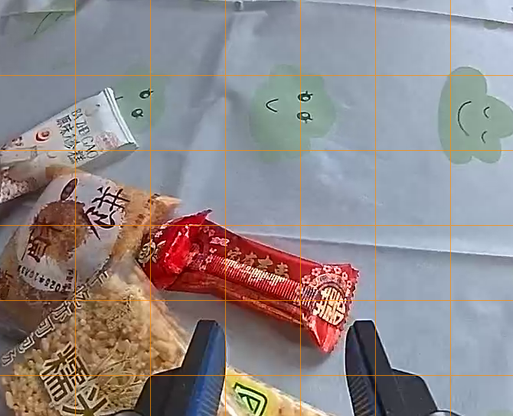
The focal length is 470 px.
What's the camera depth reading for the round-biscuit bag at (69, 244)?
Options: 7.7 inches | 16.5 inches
7.7 inches
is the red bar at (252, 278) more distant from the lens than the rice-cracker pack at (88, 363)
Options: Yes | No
Yes
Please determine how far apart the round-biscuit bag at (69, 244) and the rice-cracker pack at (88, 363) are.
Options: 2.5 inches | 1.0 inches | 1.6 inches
2.5 inches
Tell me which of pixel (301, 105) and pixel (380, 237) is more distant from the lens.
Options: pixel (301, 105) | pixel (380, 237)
pixel (301, 105)
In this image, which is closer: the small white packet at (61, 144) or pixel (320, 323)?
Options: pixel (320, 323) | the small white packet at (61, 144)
pixel (320, 323)
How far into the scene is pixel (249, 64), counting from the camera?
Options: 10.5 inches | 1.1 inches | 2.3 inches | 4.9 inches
10.5 inches
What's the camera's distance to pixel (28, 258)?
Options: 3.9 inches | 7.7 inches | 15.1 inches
7.7 inches
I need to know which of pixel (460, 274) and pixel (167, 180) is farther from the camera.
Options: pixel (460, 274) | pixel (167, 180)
pixel (167, 180)
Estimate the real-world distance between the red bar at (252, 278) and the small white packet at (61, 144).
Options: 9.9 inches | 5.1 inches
5.1 inches
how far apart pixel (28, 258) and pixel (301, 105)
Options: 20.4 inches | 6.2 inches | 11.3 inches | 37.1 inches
6.2 inches
